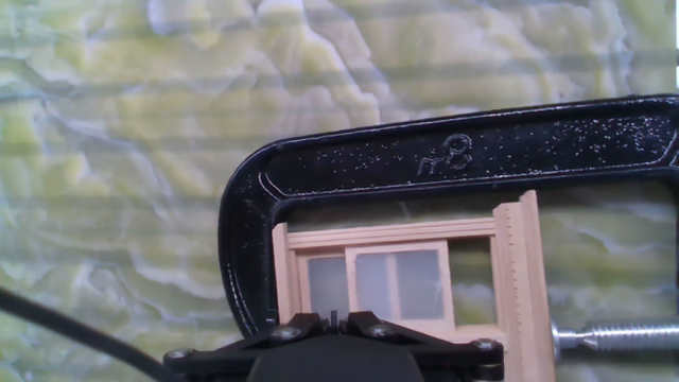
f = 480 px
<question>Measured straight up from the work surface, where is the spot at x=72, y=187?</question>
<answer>0 mm</answer>
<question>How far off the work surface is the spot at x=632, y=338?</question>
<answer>22 mm</answer>
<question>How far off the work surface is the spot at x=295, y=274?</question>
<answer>22 mm</answer>
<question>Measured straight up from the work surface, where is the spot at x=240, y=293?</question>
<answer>18 mm</answer>
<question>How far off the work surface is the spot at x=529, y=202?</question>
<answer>24 mm</answer>
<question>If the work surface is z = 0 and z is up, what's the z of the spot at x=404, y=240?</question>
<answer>18 mm</answer>
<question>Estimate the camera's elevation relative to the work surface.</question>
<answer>291 mm</answer>
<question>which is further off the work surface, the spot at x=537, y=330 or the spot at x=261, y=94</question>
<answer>the spot at x=537, y=330</answer>
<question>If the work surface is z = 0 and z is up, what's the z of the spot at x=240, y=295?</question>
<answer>18 mm</answer>
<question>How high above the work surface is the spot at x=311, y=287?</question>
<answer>17 mm</answer>
